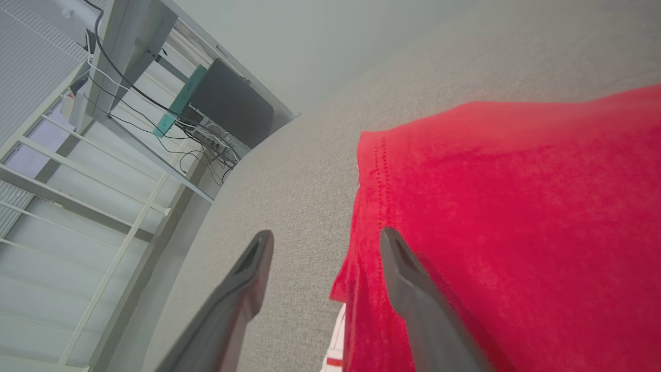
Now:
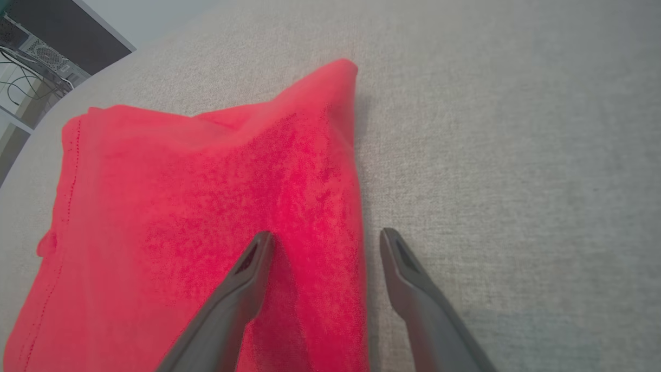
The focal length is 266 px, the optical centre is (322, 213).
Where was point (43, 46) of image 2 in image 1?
[212, 124]
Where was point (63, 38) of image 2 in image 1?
[225, 117]
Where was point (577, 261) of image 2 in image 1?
out of view
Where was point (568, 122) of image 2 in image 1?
out of view
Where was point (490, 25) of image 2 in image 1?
out of view
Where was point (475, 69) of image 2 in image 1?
out of view
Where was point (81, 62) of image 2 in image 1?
[236, 134]
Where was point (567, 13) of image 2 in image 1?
out of view
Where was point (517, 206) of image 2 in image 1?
out of view
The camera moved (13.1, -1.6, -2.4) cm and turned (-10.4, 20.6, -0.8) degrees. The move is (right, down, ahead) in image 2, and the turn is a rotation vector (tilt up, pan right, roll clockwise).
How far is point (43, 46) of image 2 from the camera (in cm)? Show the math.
Match in image 1: (212, 124)
Lens distortion: too large to triangulate
Estimated depth: about 97.0 cm
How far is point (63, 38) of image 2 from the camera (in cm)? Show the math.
Match in image 1: (225, 117)
Lens distortion: too large to triangulate
Estimated depth: about 104.9 cm
